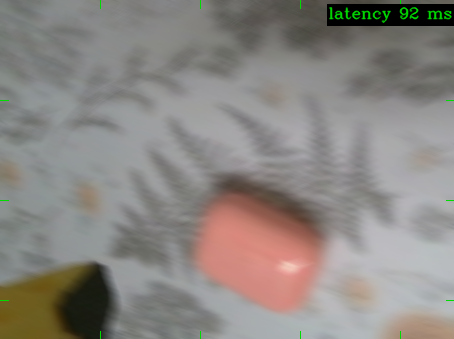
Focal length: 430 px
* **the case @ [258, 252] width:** 58 mm
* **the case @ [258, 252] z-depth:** 191 mm
